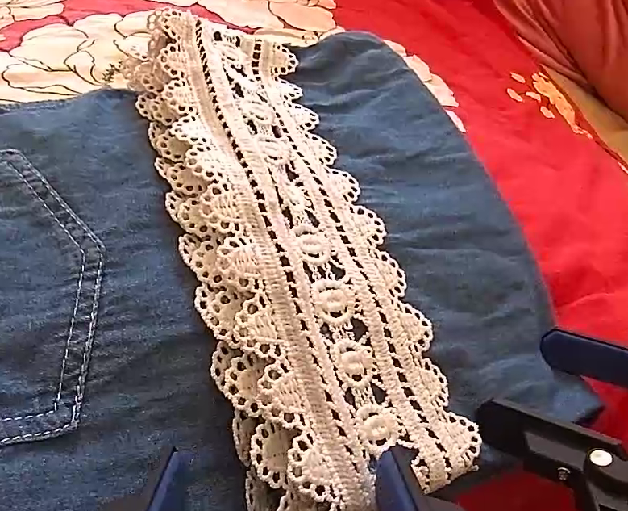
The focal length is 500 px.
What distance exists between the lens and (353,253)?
16.3cm

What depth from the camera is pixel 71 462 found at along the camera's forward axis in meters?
0.10

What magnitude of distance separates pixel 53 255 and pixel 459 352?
0.441 ft

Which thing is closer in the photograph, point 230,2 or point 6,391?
point 6,391

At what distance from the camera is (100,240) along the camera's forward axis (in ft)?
0.45

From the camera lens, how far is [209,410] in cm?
12.3

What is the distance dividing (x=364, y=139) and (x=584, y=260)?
0.461 ft

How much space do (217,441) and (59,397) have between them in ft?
0.14

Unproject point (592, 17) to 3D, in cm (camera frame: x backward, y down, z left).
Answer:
(-51.8, -32.2, -35.8)

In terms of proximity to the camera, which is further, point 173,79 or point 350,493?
point 173,79

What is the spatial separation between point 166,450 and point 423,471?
6.9 centimetres

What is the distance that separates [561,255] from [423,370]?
0.458 feet

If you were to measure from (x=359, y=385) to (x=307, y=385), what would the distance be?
16 millimetres

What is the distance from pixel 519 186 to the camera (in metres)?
0.28

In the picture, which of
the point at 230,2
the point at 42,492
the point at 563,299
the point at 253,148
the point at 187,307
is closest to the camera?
the point at 42,492

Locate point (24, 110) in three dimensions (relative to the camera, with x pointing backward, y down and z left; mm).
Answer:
(-160, -59, 107)

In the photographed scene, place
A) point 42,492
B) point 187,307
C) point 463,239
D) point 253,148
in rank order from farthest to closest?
point 463,239
point 253,148
point 187,307
point 42,492

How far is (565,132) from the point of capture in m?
0.40

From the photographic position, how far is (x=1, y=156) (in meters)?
0.14

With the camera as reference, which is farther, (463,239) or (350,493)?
(463,239)

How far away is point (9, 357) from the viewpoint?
0.10 metres

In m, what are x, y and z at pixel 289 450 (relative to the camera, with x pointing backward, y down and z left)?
(-0.113, 0.047, 0.006)

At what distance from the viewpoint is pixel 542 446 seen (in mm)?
134
